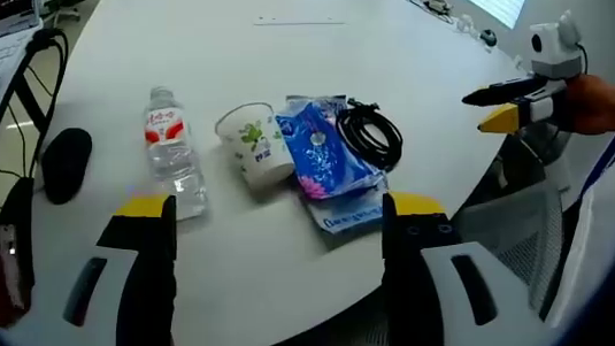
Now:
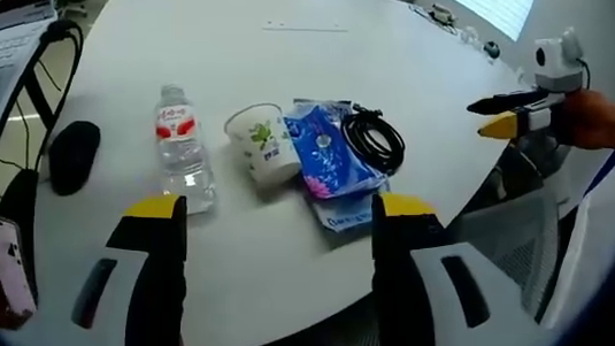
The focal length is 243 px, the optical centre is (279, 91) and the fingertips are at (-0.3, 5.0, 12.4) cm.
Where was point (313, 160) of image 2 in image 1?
[307, 159]
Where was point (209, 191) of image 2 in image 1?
[200, 194]
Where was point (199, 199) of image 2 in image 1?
[190, 204]
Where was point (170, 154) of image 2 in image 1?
[160, 158]
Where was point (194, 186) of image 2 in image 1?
[185, 191]
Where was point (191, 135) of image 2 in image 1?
[179, 138]
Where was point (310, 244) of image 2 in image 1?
[307, 245]
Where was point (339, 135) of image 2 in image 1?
[334, 131]
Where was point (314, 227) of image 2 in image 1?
[310, 228]
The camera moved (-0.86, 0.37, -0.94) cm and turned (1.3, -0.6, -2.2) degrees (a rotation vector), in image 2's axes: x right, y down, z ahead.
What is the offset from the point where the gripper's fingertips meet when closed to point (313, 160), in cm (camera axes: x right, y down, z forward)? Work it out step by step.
Match in image 1: (307, 159)
Lens distortion: small
With the camera's turn undone = (307, 159) rotated by (-1.3, 0.6, 2.2) degrees = (307, 166)
Shift in x = 307 - 313 = -6 px, too small to triangulate
Depth ≈ 28.5 cm
Right of the camera ≈ 4.1 cm
Down from the camera ≈ 8.4 cm
From the fingertips = (right, down, depth) - fingertips = (4.1, 8.4, 28.5) - (-0.3, 5.0, 12.4) = (4.4, 3.4, 16.1) cm
Is that point where the fingertips would close? no
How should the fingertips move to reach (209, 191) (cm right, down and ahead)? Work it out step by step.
Match in image 1: (200, 194)
Lens distortion: too large to triangulate
Depth ≈ 22.7 cm
Right of the camera ≈ -7.2 cm
Down from the camera ≈ 10.3 cm
From the fingertips = (right, down, depth) - fingertips = (-7.2, 10.3, 22.7) - (-0.3, 5.0, 12.4) = (-6.9, 5.3, 10.3) cm
Is that point where the fingertips would close? no
